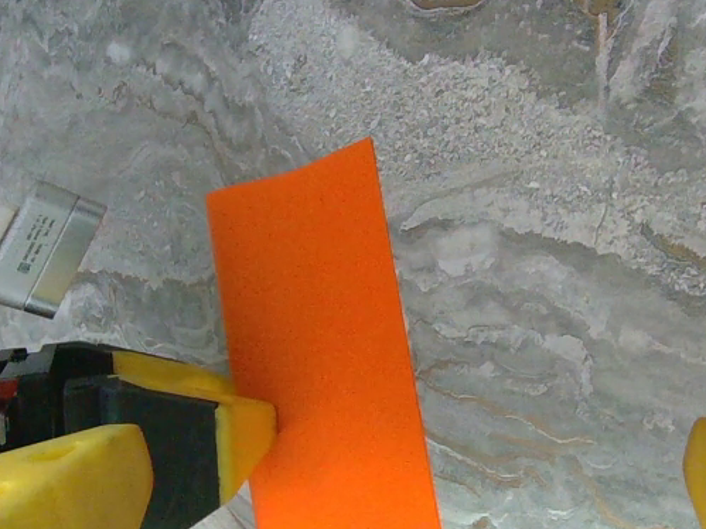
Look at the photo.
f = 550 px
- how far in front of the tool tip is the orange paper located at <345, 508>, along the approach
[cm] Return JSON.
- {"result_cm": 8}
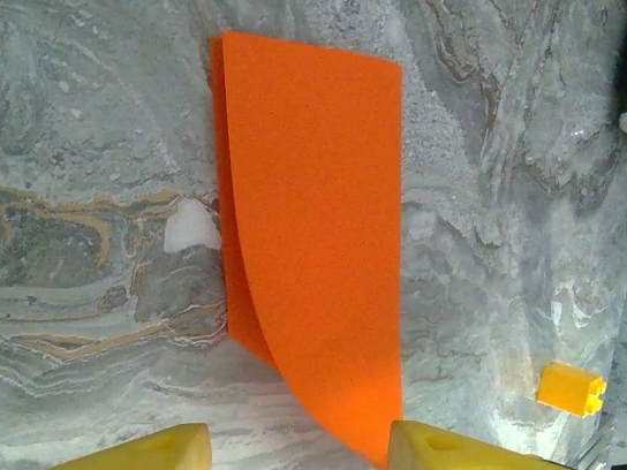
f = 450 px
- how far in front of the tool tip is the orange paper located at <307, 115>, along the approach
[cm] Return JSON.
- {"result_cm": 11}
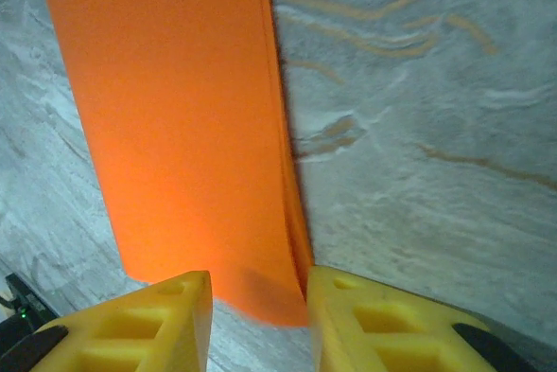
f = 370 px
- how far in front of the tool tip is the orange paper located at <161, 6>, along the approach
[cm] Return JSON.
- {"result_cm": 3}
